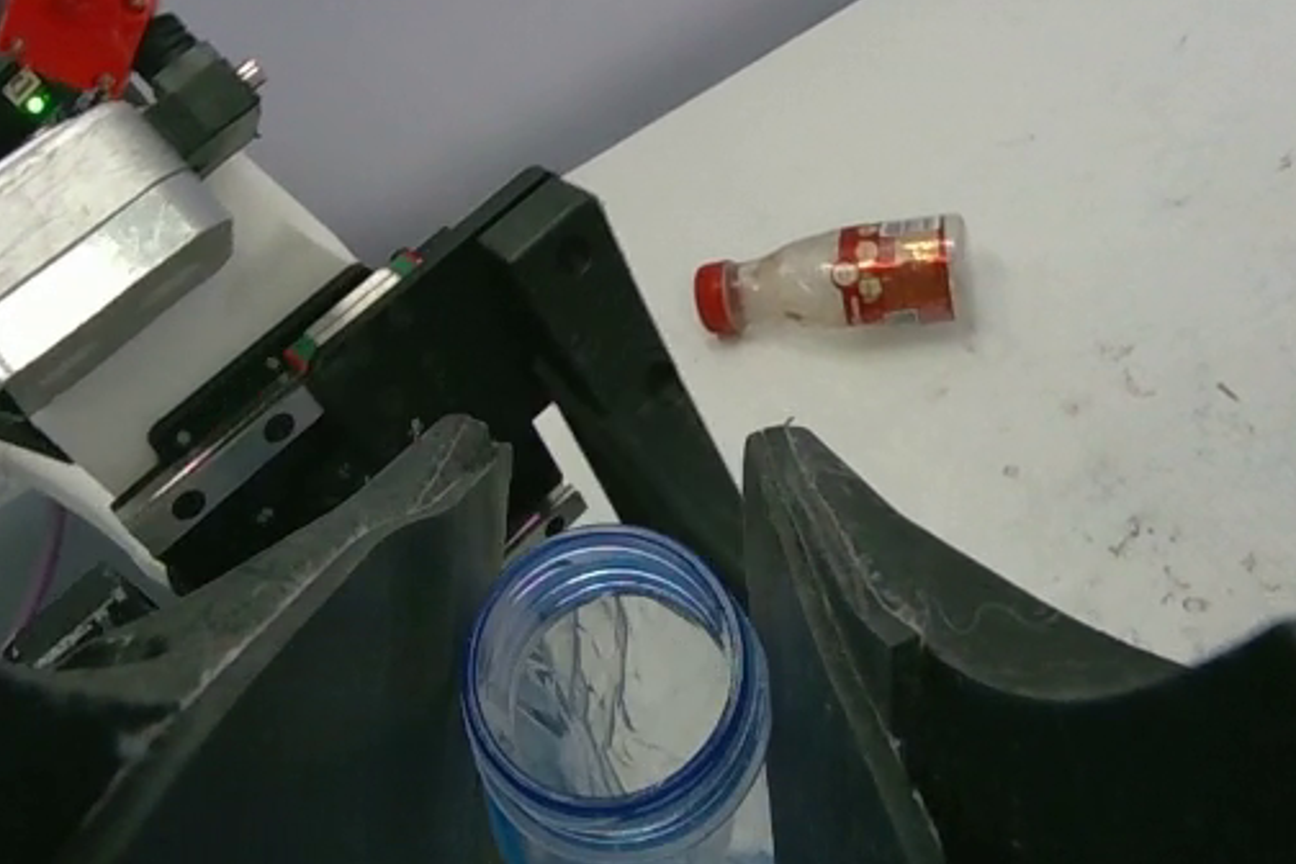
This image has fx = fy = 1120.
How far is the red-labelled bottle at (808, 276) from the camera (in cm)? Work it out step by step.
Real size ≈ 14.5 cm
Opposite edges: (694, 284), (961, 267)
Size in pixels = sqrt((961 - 694)^2 + (284 - 267)^2) = 268 px
Depth = focal length * real size / size in pixels = 1120 * 14.5 / 268 = 60.6 cm
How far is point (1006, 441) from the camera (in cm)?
55.0
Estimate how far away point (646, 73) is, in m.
0.805
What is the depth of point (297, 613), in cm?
8.1
